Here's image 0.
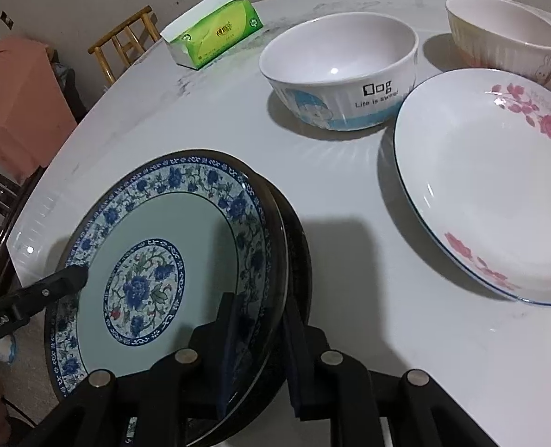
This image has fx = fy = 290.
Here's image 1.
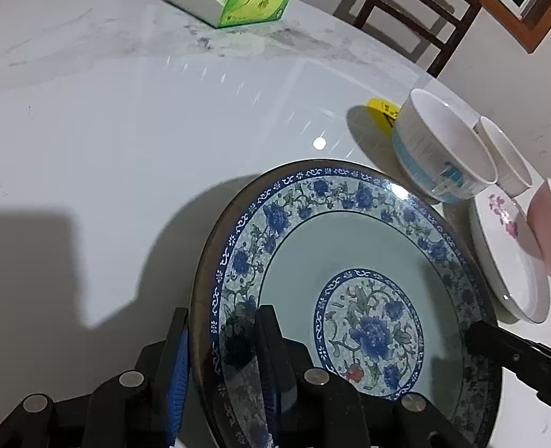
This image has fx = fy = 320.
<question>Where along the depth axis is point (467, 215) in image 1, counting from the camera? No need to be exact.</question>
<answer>Roughly 31cm</answer>
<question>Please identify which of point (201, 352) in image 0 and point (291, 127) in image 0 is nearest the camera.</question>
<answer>Point (201, 352) in image 0</answer>
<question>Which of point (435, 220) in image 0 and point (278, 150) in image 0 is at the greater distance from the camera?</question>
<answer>Point (278, 150) in image 0</answer>
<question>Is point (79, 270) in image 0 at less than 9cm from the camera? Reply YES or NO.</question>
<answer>NO</answer>
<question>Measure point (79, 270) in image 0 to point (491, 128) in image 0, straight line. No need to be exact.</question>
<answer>Roughly 33cm</answer>
